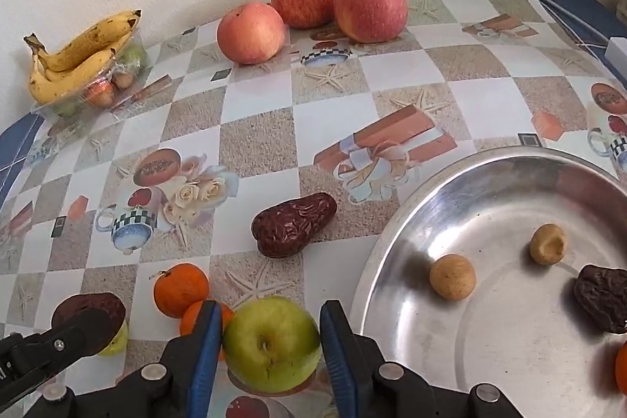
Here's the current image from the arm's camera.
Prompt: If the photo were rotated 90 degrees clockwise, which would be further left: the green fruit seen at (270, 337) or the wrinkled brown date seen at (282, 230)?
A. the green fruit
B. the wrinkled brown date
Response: A.

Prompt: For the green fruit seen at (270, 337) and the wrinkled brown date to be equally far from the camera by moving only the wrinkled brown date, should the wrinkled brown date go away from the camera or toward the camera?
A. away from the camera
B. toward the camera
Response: B.

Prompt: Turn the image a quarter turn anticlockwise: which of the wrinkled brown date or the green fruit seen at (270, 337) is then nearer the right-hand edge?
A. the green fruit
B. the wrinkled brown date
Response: A.

